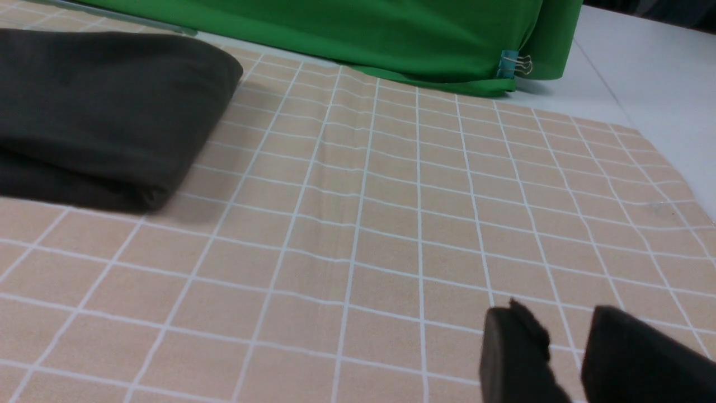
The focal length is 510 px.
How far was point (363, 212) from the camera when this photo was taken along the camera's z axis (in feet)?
1.325

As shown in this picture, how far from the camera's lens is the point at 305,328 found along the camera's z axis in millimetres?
298

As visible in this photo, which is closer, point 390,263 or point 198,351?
point 198,351

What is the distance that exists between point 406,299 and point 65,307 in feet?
0.652

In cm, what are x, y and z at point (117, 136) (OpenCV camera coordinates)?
(-18.5, -5.5, 37.5)

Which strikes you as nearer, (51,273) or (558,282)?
(51,273)

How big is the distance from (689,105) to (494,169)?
0.499m

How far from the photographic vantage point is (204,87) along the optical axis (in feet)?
1.491

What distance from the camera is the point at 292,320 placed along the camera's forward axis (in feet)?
0.985

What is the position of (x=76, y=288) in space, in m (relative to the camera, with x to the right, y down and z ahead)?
(-0.167, 0.045, 0.292)

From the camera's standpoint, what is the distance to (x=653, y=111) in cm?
75.1

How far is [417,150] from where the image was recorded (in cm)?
51.2

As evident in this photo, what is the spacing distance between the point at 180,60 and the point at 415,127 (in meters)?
0.244

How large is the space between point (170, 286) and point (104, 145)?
128mm

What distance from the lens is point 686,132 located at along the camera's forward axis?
703mm

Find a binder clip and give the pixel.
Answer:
(512,64)

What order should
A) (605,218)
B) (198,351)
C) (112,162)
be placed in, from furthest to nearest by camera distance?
(605,218) > (112,162) > (198,351)

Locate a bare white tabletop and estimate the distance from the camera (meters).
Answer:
(643, 73), 0.912 meters

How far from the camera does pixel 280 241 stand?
357mm
